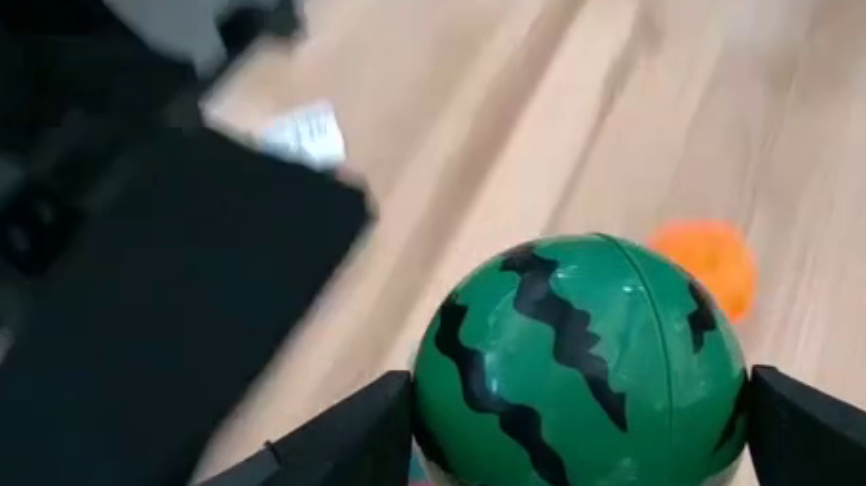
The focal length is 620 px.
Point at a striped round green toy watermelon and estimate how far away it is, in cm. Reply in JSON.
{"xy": [582, 361], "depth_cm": 8.8}
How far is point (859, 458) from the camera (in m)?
0.073
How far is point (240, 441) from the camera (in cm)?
27.5
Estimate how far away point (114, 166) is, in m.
0.325
